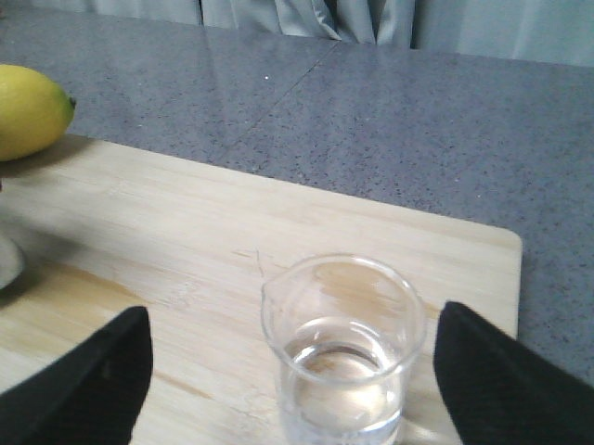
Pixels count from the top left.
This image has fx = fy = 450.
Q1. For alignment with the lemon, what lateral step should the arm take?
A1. Something like 17.0 centimetres to the left.

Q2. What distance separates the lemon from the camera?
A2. It's 29.9 centimetres away.

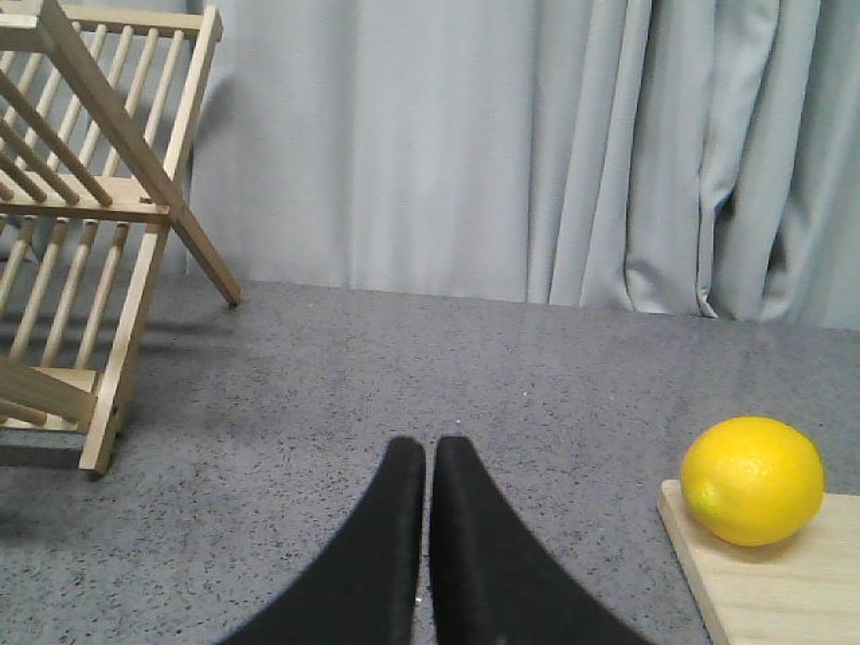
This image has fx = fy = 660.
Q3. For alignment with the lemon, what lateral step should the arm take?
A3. Something like 17.0 centimetres to the right.

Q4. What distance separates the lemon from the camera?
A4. It's 34.5 centimetres away.

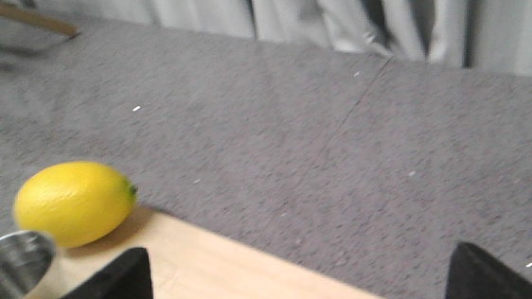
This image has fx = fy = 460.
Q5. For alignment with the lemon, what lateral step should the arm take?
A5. Something like 16.2 centimetres to the left.

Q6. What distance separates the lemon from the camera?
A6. It's 33.4 centimetres away.

